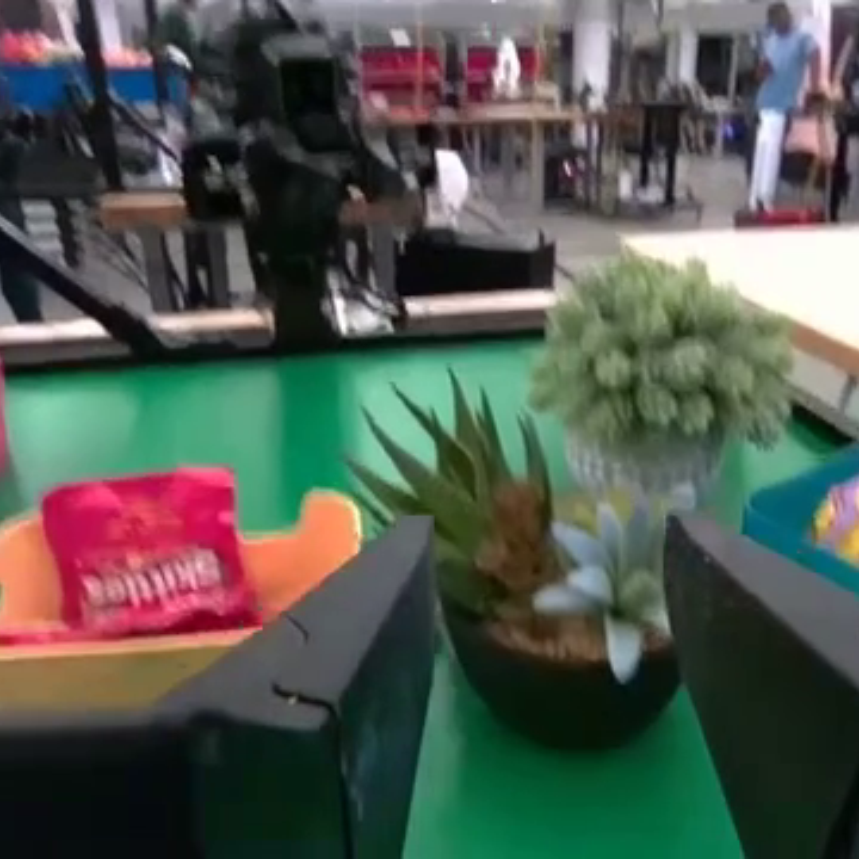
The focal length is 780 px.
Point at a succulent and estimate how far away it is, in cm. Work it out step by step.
Pixel: (666, 356)
Edges: (542, 349), (788, 349)
Apparent size = 788 - 542 = 246 px
Physical size: about 13.2 cm
Distance = focal length * physical size / apparent size = 780 * 13.2 / 246 = 41.9 cm
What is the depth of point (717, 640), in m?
0.09
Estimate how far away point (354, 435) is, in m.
0.57
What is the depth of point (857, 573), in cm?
28.7
